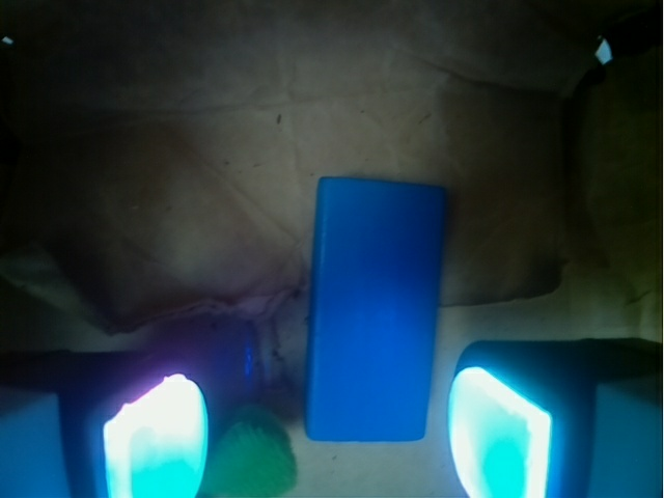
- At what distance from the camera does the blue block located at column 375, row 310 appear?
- I'd say 3.1 inches.
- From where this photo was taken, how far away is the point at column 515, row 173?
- Roughly 3.5 inches.
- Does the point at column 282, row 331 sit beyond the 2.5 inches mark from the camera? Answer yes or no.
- yes
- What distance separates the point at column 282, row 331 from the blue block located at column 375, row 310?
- About 1.2 inches apart.
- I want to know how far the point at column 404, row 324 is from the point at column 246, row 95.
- 2.9 inches or so.
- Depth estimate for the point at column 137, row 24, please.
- 3.0 inches from the camera.
